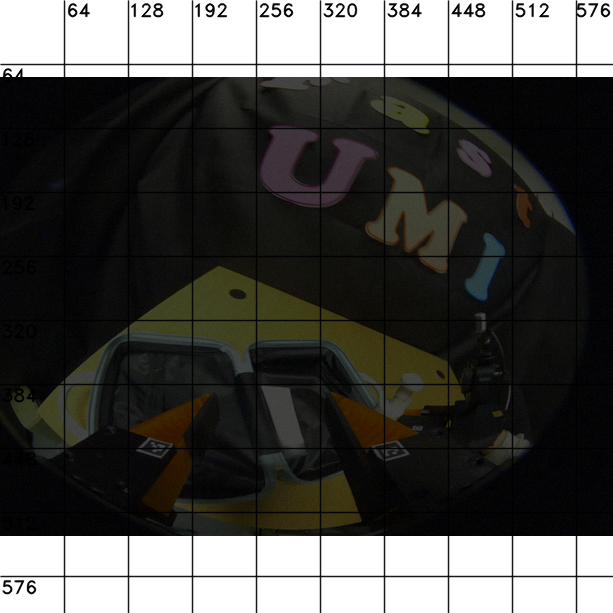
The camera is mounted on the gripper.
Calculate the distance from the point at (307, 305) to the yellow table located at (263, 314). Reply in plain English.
They're about 19.8 cm apart.
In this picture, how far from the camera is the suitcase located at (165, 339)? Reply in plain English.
It's 27.7 cm away.
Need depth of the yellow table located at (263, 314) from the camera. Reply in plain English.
That's 59.1 cm.
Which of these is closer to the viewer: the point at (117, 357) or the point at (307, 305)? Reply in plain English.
It's the point at (117, 357).
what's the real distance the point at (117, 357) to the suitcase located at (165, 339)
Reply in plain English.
roughly 9.4 cm
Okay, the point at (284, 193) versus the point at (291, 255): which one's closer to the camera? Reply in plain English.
The nearer one is the point at (284, 193).
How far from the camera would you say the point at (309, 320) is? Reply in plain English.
65.7 cm.
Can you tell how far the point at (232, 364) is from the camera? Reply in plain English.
About 31.2 cm from the camera.
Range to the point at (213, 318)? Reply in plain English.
Around 48.6 cm.
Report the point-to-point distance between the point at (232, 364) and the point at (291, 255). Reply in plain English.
They're about 46.2 cm apart.
